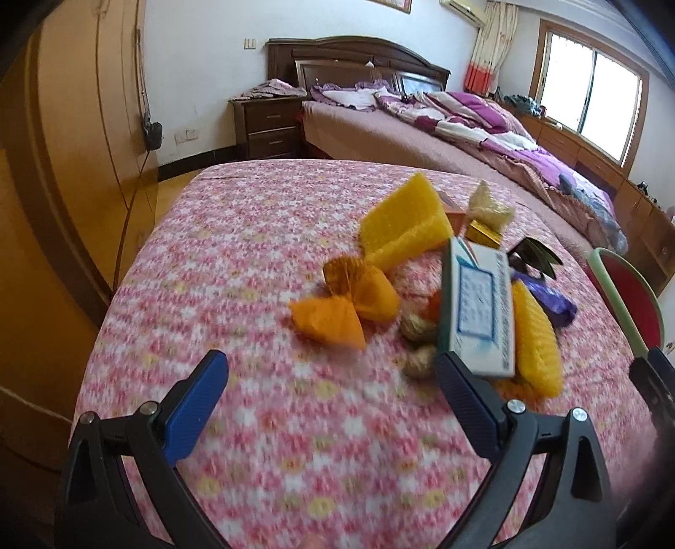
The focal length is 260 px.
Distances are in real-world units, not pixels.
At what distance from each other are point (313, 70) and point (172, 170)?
4.329 feet

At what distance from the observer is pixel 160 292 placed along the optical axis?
17.6 centimetres

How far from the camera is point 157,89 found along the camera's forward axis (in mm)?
1093

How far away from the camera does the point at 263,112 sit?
1394 mm

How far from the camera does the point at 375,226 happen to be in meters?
0.213

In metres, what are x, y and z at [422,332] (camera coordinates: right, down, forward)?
(0.056, 0.034, 0.157)

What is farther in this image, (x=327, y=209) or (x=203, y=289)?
(x=327, y=209)

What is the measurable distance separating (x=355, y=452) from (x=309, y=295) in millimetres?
112

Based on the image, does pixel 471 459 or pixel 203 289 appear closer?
pixel 471 459

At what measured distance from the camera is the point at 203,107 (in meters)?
1.390

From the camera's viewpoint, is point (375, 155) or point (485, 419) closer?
point (485, 419)

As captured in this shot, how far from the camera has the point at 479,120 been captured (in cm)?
126.5

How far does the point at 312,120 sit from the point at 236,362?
1.668 meters

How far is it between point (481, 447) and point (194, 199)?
34.7cm

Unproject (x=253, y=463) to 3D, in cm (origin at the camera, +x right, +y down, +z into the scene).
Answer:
(-4.2, 9.5, 10.4)

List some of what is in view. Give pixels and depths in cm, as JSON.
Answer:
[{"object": "white box", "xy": [476, 312], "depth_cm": 13.5}]

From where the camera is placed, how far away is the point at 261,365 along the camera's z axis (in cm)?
14.5

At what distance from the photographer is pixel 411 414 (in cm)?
12.9
